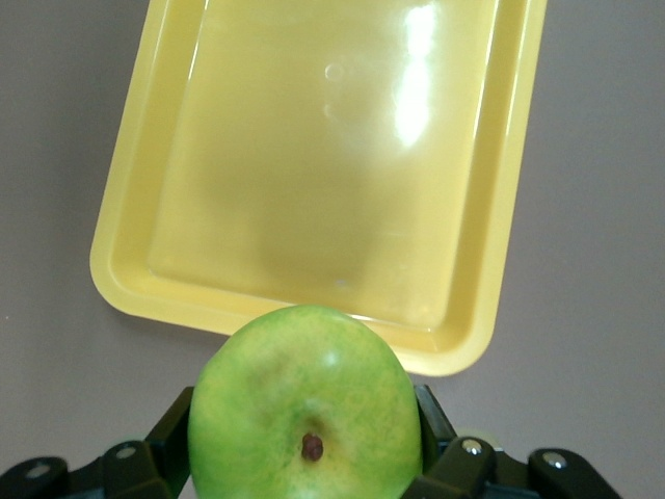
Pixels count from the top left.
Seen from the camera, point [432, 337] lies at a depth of 267 mm.
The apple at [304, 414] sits 109 mm from the camera.
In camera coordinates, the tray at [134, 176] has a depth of 261 mm.
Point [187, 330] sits 281 mm from the camera.
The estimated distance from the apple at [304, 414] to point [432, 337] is 175 mm.
